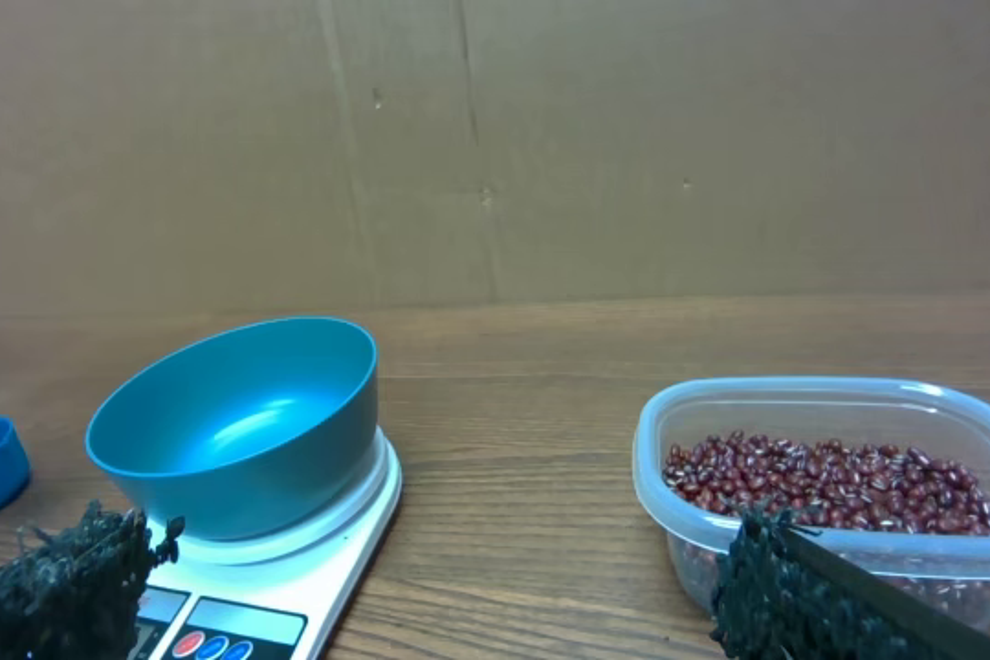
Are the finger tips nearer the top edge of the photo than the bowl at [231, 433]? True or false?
false

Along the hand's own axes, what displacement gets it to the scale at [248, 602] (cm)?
left: 10.1 centimeters; down: 18.4 centimeters; forward: 14.6 centimeters

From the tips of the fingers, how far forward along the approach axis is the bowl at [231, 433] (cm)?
27.0 centimeters

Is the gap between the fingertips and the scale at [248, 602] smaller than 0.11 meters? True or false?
false

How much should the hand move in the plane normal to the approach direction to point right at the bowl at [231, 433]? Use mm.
left: 148 millimeters; down: 166 millimeters

